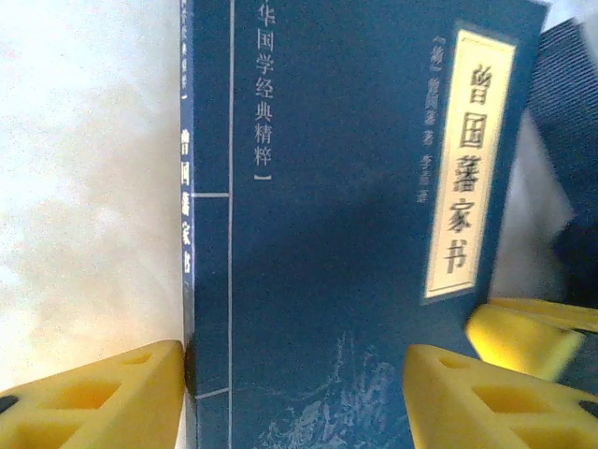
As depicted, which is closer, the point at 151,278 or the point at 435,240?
the point at 151,278

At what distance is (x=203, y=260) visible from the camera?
0.282 feet

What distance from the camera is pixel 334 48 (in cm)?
9.6

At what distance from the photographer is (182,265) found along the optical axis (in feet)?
0.320

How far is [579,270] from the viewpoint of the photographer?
7.67 inches

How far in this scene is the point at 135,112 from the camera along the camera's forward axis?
8.6 cm

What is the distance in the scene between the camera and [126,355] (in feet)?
0.266

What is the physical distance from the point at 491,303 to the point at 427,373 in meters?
0.101

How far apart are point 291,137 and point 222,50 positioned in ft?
0.084

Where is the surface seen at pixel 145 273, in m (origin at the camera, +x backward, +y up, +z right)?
(-0.093, -0.012, -0.038)

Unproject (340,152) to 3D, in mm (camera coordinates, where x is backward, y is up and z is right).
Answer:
(-104, 21, 13)

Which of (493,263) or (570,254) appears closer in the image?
(493,263)

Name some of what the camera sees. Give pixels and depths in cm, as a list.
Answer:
- blue chinese book (327, 233): 10.7 cm

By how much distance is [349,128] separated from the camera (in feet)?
0.341

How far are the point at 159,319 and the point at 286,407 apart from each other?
0.047m

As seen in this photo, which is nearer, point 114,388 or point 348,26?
point 114,388

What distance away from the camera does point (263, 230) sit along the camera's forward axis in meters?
0.094

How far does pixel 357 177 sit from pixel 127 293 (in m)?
0.070
